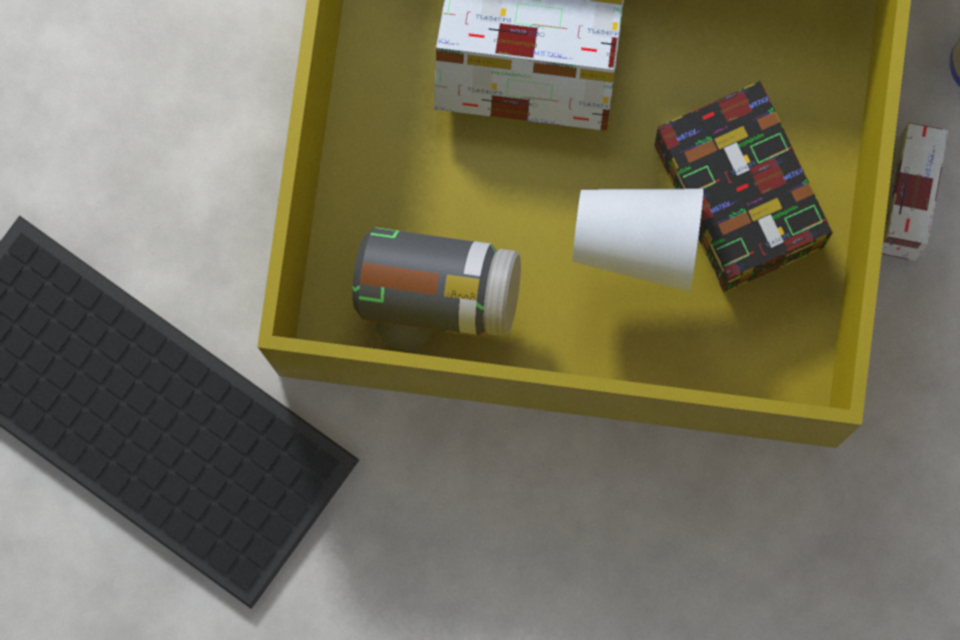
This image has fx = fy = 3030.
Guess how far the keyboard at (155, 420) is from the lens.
The photo places the keyboard at (155, 420) at a depth of 2.15 meters.
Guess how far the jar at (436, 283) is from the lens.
The photo places the jar at (436, 283) at a depth of 2.07 meters.
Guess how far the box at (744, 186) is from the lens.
The photo places the box at (744, 186) at a depth of 2.11 meters.
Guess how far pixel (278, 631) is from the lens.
The photo places pixel (278, 631) at a depth of 2.14 meters.
